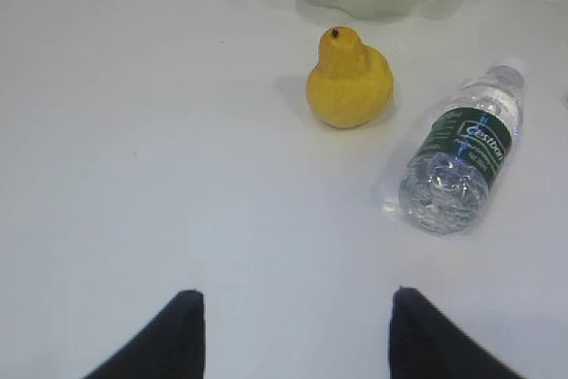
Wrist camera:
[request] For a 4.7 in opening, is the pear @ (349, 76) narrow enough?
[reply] yes
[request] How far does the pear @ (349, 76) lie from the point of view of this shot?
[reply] 0.408 m
